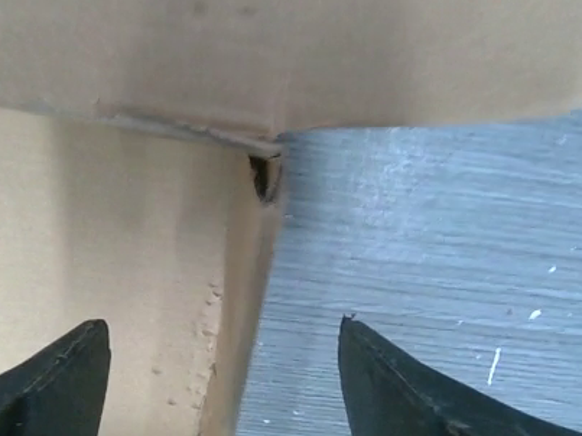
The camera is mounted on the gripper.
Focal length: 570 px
closer one? pixel (184,394) / pixel (178,236)
Answer in a sentence.
When pixel (184,394) and pixel (178,236) are compared by distance to the camera, the closer is pixel (178,236).

Can you tell how far pixel (420,315) is from the camera? Answer in a sentence.
The z-distance from the camera to pixel (420,315) is 0.199 meters.

distance camera pixel (107,205)
Answer in a sentence.
Relative to the camera, pixel (107,205) sits at a depth of 0.169 meters.

What is the depth value of pixel (537,166)? Answer in a sentence.
From where the picture was taken, pixel (537,166) is about 0.179 meters away.

What distance is pixel (405,321) from the camera at? Answer in a sentence.
The camera's distance to pixel (405,321) comes out to 0.199 meters.

